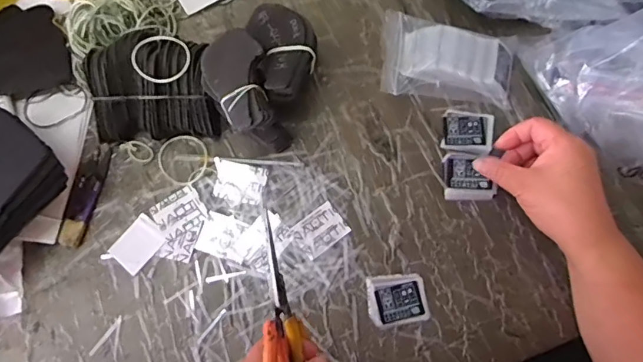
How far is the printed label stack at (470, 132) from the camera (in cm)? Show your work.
Edge pixels: (443, 128), (493, 135)
Physical span: about 5.1 cm
Apparent span = sqrt((493 - 443)^2 + (135 - 128)^2) = 50 px
Focal length: about 460 px
Depth = focal length * physical span / apparent span = 460 * 5.1 / 50 = 46.9 cm
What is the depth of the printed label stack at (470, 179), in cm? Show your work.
Edge pixels: (444, 186), (497, 186)
Physical span: about 5.1 cm
Apparent span = 497 - 444 = 53 px
Depth = focal length * physical span / apparent span = 460 * 5.1 / 53 = 44.3 cm
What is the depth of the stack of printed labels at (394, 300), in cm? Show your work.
Edge pixels: (367, 305), (425, 293)
Physical span: about 5.3 cm
Apparent span = sqrt((425 - 367)^2 + (305 - 293)^2) = 59 px
Depth = focal length * physical span / apparent span = 460 * 5.3 / 59 = 41.3 cm
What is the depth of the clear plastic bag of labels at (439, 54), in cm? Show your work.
Edge pixels: (384, 51), (512, 68)
Physical span: about 13.1 cm
Apparent span = sqrt((512 - 384)^2 + (68 - 51)^2) = 129 px
Depth = focal length * physical span / apparent span = 460 * 13.1 / 129 = 46.7 cm
